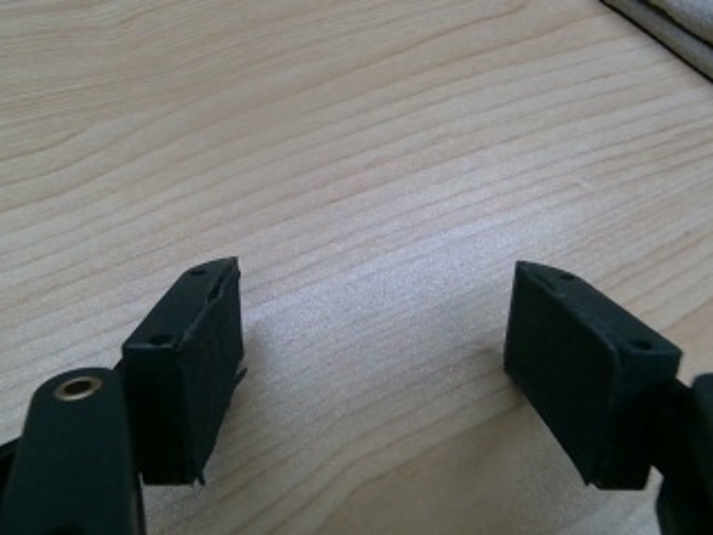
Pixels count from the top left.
Point (295, 353) is how far from point (486, 475) in mm? A rough figure will do. Tell me briefly. They're about 45 mm apart.
Point (500, 45) is how far from point (154, 27) in mm? A rough figure will do. Tell me briefly. They're about 119 mm apart.
Point (264, 150) is how far from point (524, 224) in mm? A rough figure will do. Tell me briefly. They're about 73 mm apart.
Say the depth of point (154, 27). I need it in mm. A rough figure will do. Tell me briefly. I'd estimate 162 mm.
Find the distance between point (500, 45) and the camera. I need it in mm. A rough figure will do. Tell me briefly. Looks like 165 mm.
Can you tell how far point (295, 353) is from the camera in mm? A rough figure will do. Tell me briefly. It's about 105 mm away.
